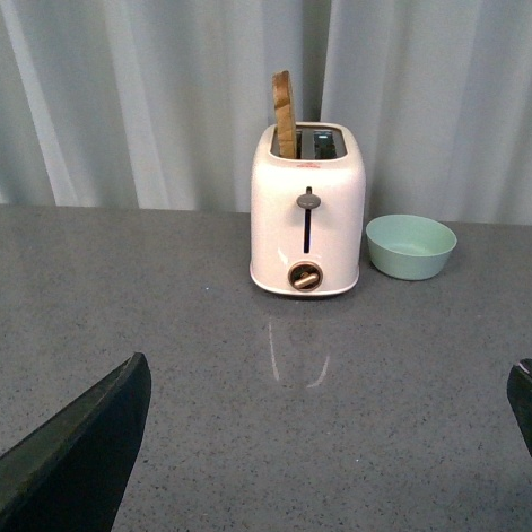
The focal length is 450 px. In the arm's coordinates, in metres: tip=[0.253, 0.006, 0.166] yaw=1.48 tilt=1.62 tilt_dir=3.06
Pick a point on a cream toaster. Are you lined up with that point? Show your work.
Cream toaster: pixel (306, 198)
Going straight down, the gripper lands: below the picture
Error right in the picture ≈ 0.014 m
Error up in the picture ≈ 0.357 m
Picture right, in the arm's axes = (cos(yaw), sin(yaw)) = (cos(1.48), sin(1.48)) = (0.091, 0.996)
Picture up, in the arm's axes = (-sin(yaw), cos(yaw)) = (-0.996, 0.091)
Move = error right × picture right + error up × picture up = 0.014 × (0.091, 0.996) + 0.357 × (-0.996, 0.091) = (-0.354, 0.046) m
Target = tip + move = (0.253, 0.006) + (-0.354, 0.046) = (-0.101, 0.052) m
Length of the move = √((-0.354)² + 0.046²) = 0.357 m
Lined up (within 0.02 m)? 0.357 ≥ 0.02, so no
